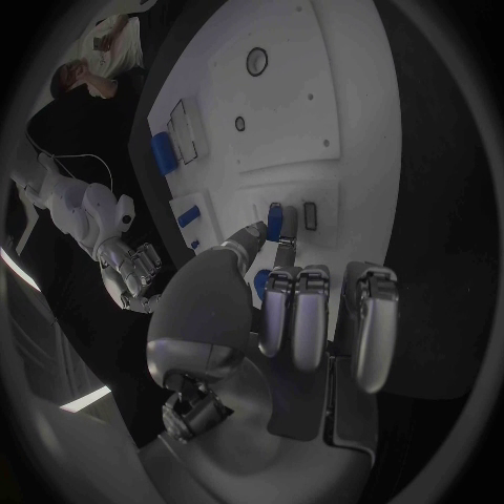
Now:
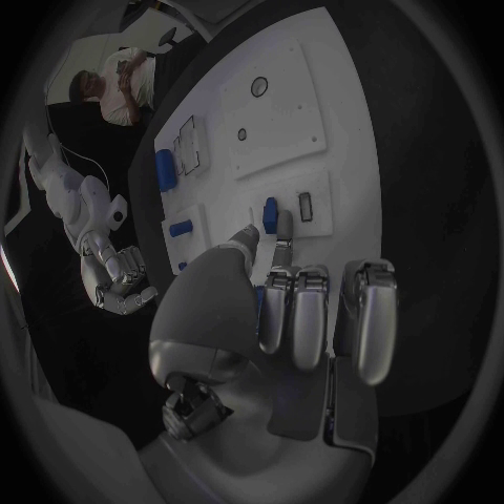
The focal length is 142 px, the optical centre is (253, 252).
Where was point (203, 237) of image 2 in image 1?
[211, 224]
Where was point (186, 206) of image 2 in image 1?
[191, 190]
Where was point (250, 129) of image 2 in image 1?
[249, 119]
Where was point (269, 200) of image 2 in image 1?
[274, 204]
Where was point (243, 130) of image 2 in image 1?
[240, 119]
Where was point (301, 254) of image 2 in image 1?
[304, 253]
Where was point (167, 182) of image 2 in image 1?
[168, 167]
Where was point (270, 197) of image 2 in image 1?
[275, 202]
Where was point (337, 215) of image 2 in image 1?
[344, 227]
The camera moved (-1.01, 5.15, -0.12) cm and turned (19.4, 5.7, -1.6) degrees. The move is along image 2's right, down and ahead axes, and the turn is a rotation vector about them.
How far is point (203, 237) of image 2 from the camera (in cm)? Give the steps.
In image 1: (211, 224)
Lens distortion: small
Without the rotation = (211, 224) rotated by (-19.4, -5.7, 1.6) degrees = (196, 271)
Shift in y = 271 − 237 = 34 px
Pixels from centre = 271 − 252 = 19 px
Depth = (focal length × move down − pixels from centre × move ahead) / shift = (142 × 5.15 − 19 × (-0.12)) / 34 = (731.3 − (-2.28)) / 34 = 733.58 / 34 = 21.6 cm
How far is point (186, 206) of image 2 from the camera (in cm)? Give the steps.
In image 1: (191, 190)
Lens distortion: too large to triangulate
Depth ≈ 22.8 cm
